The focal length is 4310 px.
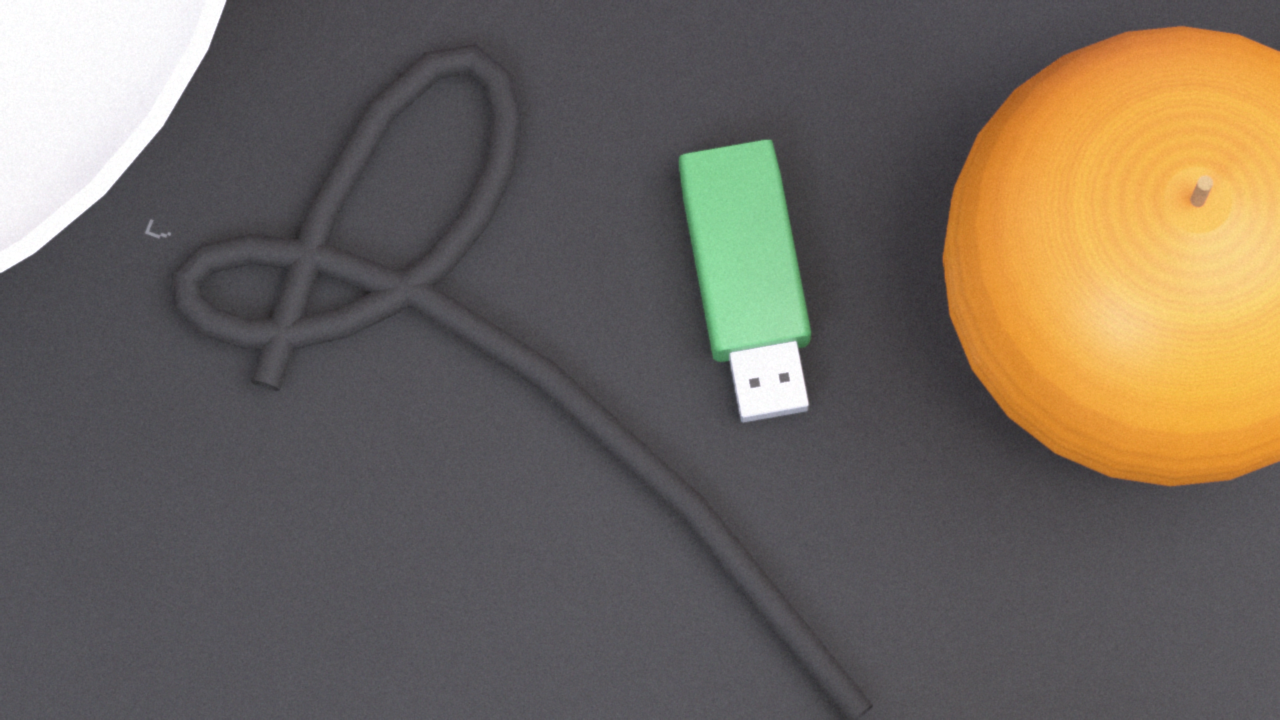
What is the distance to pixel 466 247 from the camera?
764 millimetres

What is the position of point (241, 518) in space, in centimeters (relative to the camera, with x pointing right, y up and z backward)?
(-7.0, -2.8, -75.7)

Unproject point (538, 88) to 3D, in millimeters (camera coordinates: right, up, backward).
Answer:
(-18, 49, -775)

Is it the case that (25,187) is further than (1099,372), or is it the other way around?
(25,187)

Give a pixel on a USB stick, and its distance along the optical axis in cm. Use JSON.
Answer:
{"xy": [748, 274], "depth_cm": 75.7}

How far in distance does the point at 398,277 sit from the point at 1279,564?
0.163m

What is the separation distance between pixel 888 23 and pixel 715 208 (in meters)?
0.050

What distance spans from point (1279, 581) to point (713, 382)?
0.345 feet

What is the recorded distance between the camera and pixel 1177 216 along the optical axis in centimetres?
69.5

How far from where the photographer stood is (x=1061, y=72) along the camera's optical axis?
0.718 metres

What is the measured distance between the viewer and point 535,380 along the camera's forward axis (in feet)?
2.487

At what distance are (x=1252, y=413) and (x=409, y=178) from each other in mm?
162

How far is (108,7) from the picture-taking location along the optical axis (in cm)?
76.5

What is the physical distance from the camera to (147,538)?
757 mm

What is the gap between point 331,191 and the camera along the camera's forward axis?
765mm

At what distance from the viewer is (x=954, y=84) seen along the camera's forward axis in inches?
30.50
